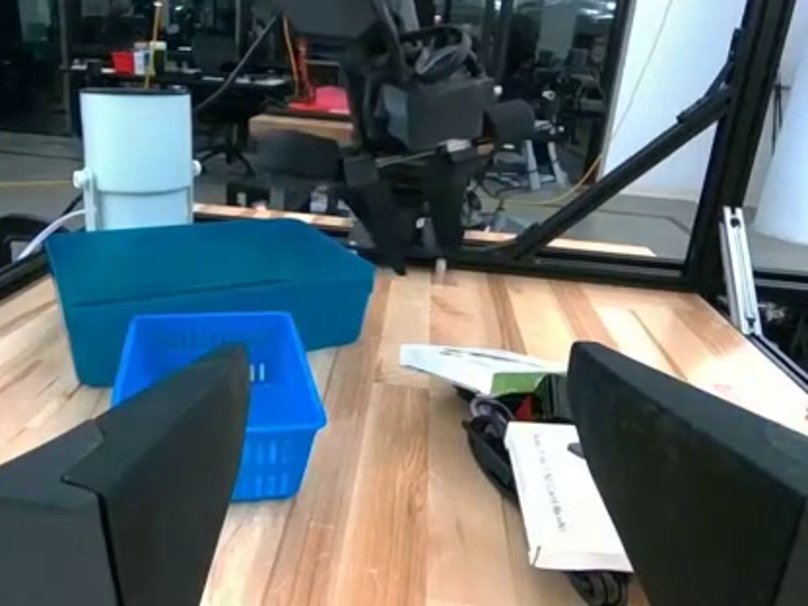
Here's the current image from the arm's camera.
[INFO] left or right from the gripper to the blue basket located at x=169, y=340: Left
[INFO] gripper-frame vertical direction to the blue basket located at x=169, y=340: Down
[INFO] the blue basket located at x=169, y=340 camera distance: 45.2 cm
